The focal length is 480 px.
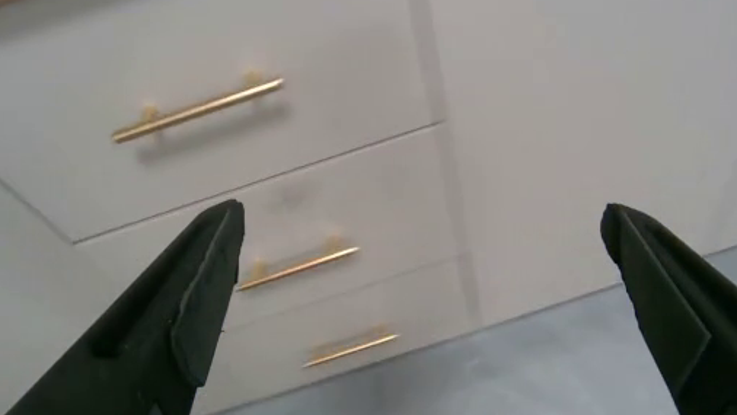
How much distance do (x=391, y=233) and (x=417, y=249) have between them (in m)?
0.058

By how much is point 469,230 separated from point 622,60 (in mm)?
272

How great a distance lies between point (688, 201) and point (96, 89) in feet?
2.644

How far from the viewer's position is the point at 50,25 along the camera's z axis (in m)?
0.370

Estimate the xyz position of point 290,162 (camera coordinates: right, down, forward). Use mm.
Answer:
(-80, -46, 503)

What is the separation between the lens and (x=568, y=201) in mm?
657

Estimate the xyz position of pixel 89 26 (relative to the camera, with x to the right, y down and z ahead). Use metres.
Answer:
(-0.211, -0.136, 0.377)

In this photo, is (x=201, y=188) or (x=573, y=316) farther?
(x=573, y=316)

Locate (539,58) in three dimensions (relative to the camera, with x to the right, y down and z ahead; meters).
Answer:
(0.177, -0.153, 0.492)

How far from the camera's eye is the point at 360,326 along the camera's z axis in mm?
742

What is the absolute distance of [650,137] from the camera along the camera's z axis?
0.610 metres

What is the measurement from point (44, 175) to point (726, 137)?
823 mm

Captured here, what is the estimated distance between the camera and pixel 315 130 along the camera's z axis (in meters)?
0.485

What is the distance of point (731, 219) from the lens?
80.5 centimetres

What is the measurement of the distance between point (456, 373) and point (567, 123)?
502 millimetres

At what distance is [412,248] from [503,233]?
135 mm

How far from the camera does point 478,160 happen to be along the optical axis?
1.857ft

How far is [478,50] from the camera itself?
0.470 metres

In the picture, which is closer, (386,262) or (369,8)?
(369,8)

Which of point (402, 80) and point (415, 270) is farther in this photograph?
point (415, 270)

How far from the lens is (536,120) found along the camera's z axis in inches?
21.48
